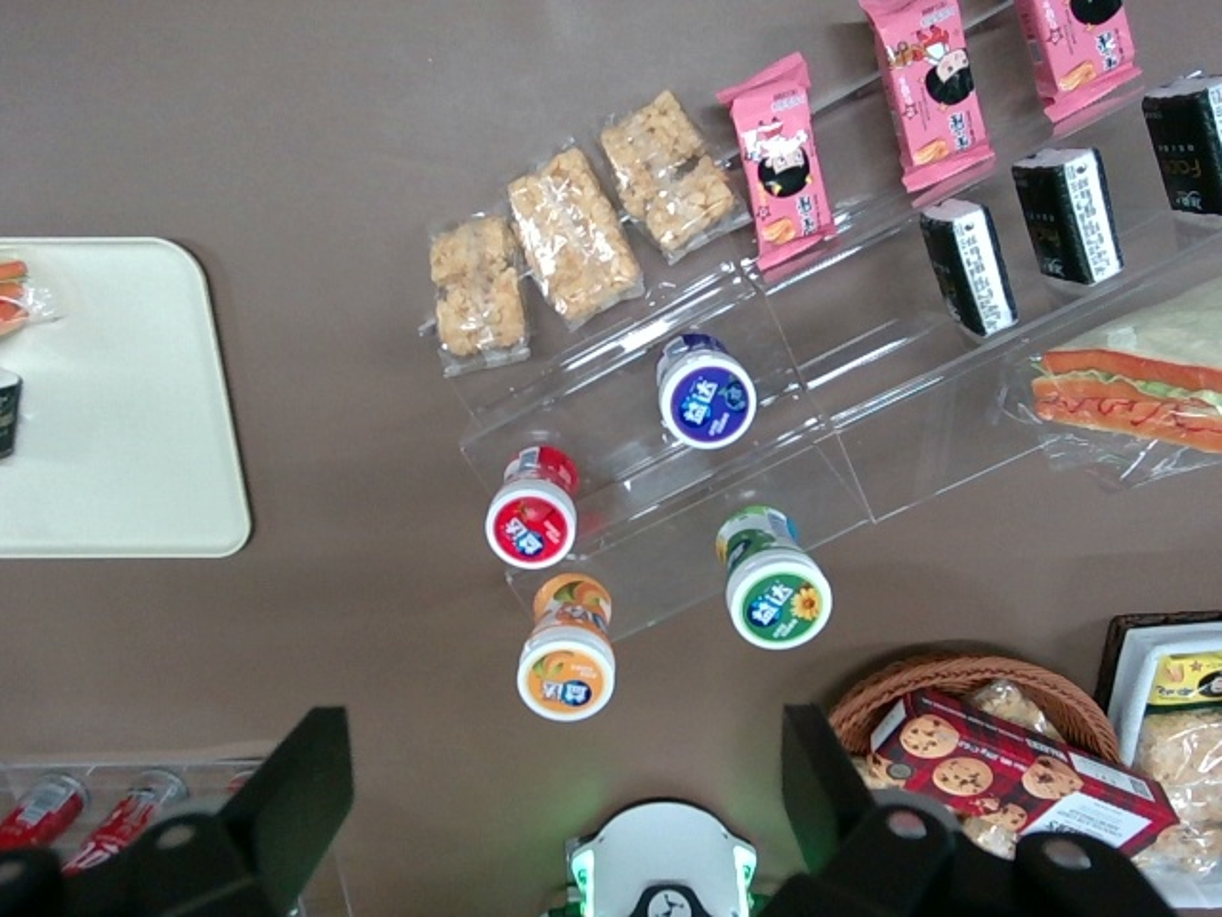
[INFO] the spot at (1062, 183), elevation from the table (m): 0.142
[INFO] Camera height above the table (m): 0.577
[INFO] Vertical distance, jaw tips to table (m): 0.449
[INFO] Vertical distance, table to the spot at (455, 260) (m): 0.036
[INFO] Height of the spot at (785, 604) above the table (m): 0.230
